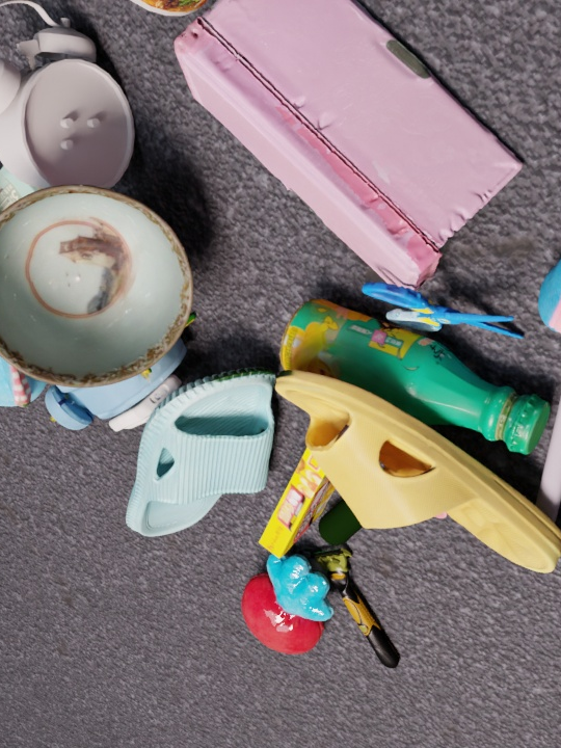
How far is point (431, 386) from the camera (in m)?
0.698
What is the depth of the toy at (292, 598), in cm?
94.8
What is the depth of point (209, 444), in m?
0.849
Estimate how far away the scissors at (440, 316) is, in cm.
69.9
